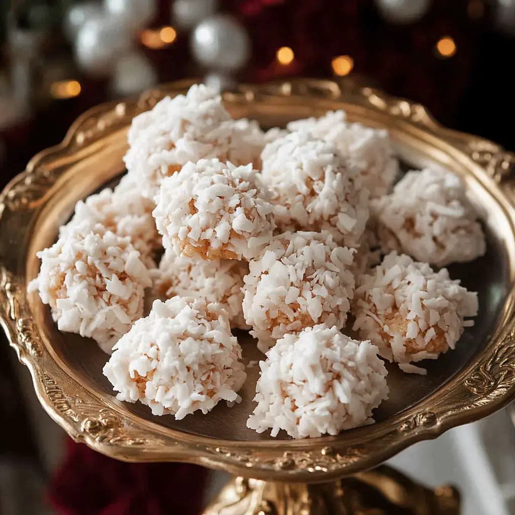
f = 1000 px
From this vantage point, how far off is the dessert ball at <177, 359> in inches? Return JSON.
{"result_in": 11.4}
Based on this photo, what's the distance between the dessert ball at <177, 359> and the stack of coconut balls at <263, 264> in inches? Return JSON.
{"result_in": 1.6}
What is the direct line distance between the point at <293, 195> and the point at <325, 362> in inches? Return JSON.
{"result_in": 2.4}
